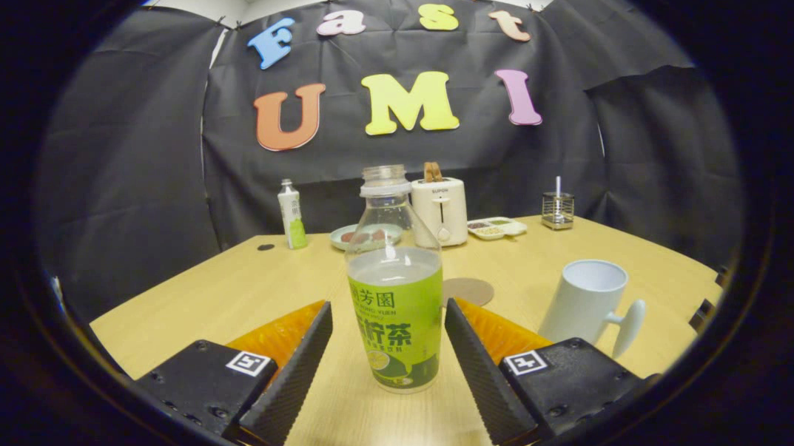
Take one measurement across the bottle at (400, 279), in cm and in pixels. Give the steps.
Actual size ≈ 5.7 cm
Edges: (349, 284), (442, 275)
Size in pixels = sqrt((442 - 349)^2 + (284 - 275)^2) = 93 px
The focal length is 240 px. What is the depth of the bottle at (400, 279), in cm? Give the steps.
Distance = focal length * actual size / size in pixels = 240 * 5.7 / 93 = 14.7 cm
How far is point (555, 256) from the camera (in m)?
0.39
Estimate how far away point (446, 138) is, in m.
0.81
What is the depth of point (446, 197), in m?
0.52
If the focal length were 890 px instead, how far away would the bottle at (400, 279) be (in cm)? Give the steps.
Distance = focal length * actual size / size in pixels = 890 * 5.7 / 93 = 54.5 cm
